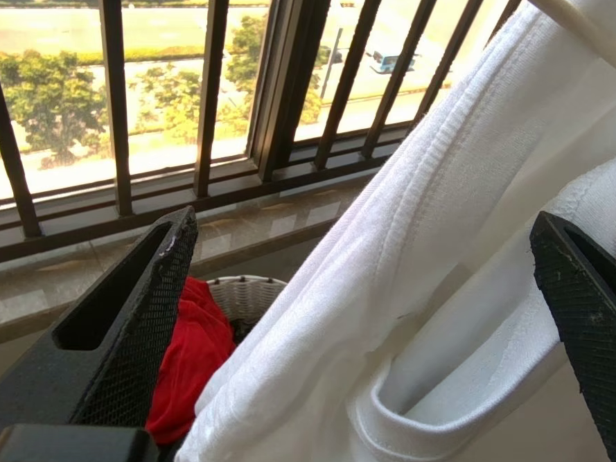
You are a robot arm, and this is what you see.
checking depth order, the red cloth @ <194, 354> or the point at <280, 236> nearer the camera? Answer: The red cloth @ <194, 354> is closer to the camera.
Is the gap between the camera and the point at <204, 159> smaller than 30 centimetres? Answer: Nope
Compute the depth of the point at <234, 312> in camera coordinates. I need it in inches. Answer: It's about 27.8 inches away.
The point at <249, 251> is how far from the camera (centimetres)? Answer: About 82.3 centimetres.
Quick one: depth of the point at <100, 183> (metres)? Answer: 0.674 metres or so.
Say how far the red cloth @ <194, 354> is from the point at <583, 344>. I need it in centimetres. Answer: Just about 50.1 centimetres.
